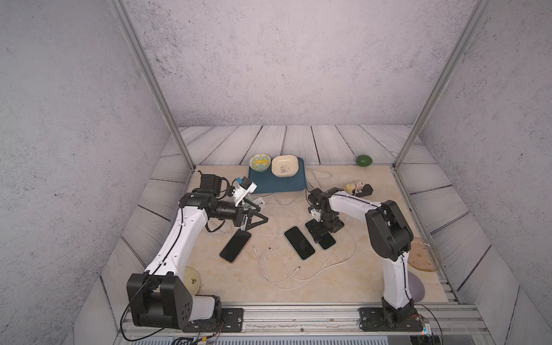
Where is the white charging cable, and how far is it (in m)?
(265, 264), 0.873 m
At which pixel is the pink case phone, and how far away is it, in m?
(231, 251), 0.908 m
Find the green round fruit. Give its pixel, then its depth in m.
(362, 160), 1.203 m
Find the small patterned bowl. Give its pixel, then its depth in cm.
(258, 162), 121.1 cm
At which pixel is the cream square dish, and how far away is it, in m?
(283, 165), 1.194 m
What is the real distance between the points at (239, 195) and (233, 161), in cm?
62.3
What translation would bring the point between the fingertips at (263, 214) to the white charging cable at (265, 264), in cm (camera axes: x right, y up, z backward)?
-0.7, -22.5, -14.4
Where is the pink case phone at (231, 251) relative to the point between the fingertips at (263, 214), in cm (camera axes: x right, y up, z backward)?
-15.0, -18.1, -17.9
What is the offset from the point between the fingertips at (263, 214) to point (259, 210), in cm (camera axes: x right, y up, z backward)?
-1.9, 0.9, -4.2
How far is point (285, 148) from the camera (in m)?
1.190
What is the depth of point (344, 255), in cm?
89.1
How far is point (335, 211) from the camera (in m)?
0.723
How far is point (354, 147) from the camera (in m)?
1.183
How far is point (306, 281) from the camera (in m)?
0.835
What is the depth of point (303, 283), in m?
0.830
